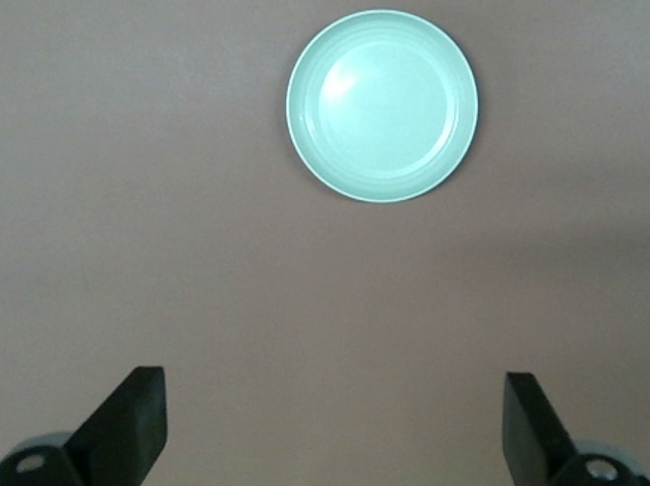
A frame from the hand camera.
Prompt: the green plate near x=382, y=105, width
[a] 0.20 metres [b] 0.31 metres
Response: a

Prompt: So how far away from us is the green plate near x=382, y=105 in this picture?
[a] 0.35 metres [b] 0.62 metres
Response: b

